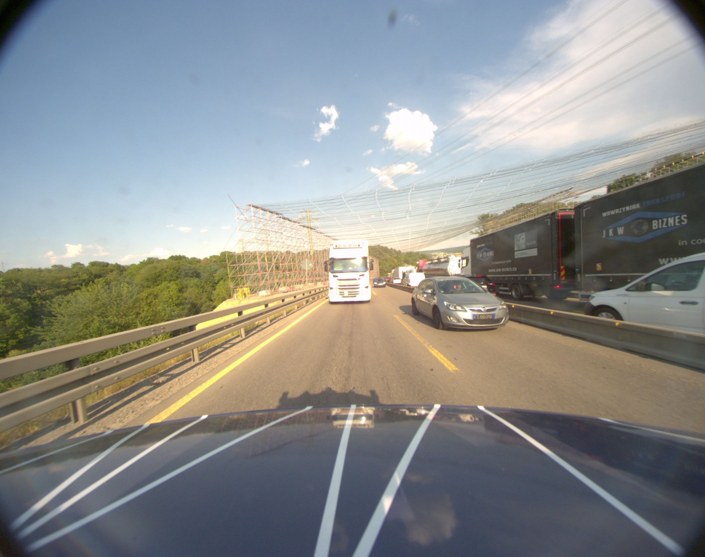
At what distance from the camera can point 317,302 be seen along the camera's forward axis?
17.7 metres

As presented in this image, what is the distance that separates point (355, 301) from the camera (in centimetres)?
1408

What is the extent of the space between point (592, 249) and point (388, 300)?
1012 cm

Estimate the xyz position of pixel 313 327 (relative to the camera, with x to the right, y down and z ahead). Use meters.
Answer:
(-1.40, 1.58, 8.53)

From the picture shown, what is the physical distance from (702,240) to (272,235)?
49.0 m

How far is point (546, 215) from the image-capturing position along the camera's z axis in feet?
35.1

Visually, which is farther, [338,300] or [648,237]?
[338,300]

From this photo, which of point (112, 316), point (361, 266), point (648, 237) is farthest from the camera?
point (112, 316)

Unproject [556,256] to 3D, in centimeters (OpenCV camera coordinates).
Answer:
(839, -103, 1024)

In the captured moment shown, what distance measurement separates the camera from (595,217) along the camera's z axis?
28.1 feet

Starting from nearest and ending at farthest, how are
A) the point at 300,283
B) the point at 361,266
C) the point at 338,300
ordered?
the point at 338,300
the point at 361,266
the point at 300,283

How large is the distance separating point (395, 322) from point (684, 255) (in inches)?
301

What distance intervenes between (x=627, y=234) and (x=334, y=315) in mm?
10386

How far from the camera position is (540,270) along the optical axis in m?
11.1

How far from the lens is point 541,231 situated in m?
11.0

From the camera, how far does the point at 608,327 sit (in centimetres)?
484

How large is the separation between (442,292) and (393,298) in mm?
8226

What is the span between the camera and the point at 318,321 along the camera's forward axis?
9670 millimetres

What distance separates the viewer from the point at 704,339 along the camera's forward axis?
13.1ft

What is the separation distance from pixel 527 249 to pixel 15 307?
4076 inches

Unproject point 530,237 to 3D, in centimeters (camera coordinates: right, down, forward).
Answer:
(839, -208, 1178)

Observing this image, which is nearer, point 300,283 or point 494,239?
point 494,239

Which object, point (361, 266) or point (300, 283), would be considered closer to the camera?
point (361, 266)
